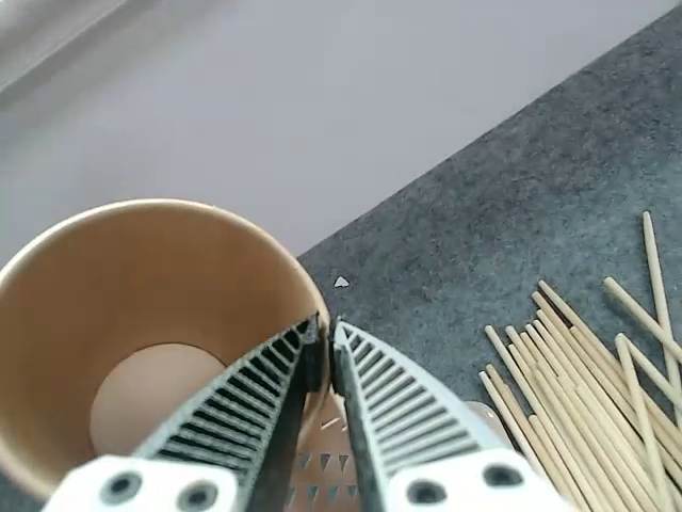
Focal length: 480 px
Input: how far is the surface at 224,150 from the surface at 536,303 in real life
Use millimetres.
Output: 238mm
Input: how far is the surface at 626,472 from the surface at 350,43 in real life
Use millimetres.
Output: 303mm
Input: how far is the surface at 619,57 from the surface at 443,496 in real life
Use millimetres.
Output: 437mm
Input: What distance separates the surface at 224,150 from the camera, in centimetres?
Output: 33.4cm
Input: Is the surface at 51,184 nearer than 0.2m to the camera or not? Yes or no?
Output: no
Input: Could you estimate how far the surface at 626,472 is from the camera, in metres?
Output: 0.265m
